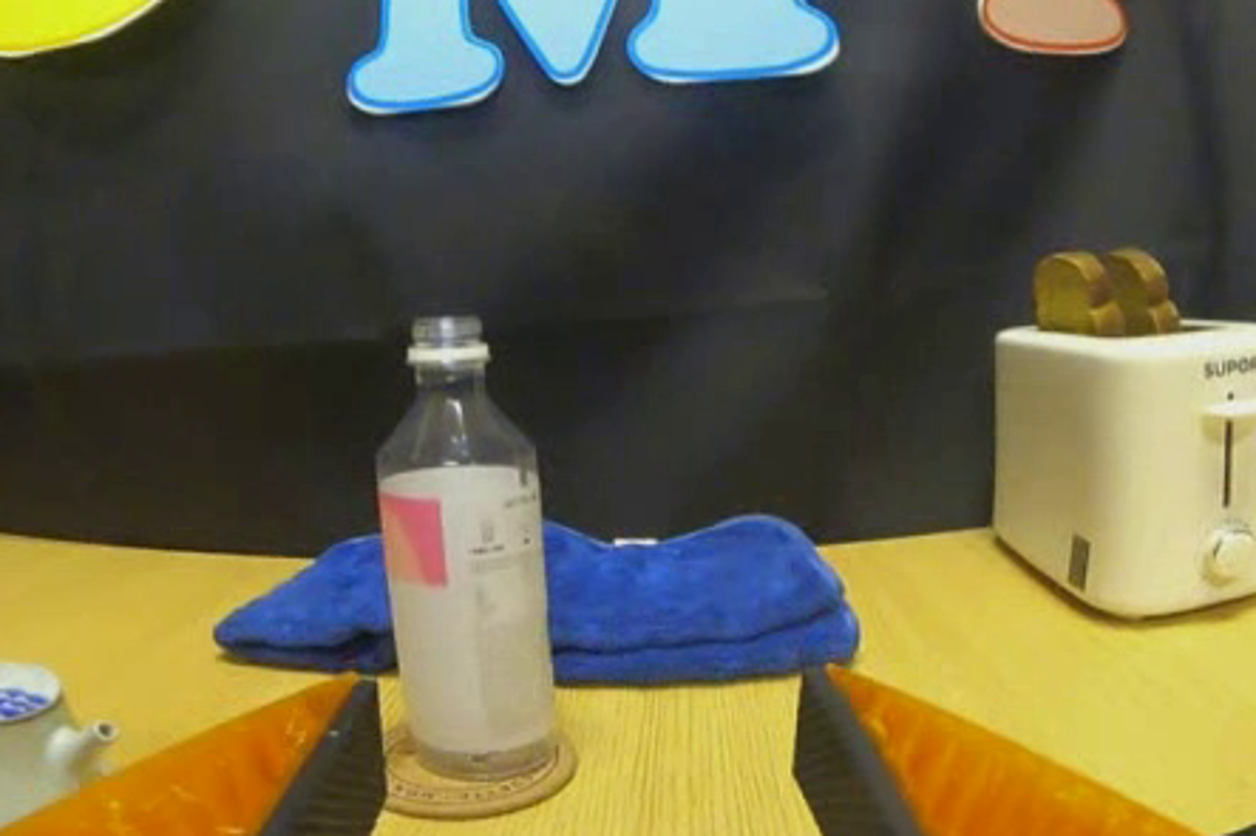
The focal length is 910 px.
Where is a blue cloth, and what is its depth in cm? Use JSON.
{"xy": [710, 607], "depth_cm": 44.0}
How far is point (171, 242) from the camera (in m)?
0.66
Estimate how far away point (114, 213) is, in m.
0.67
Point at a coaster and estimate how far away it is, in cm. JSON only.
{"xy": [421, 792], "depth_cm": 30.0}
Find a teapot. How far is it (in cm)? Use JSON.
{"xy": [4, 755], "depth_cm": 20.4}
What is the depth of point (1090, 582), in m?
0.40
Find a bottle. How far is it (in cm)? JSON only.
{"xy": [457, 471], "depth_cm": 31.3}
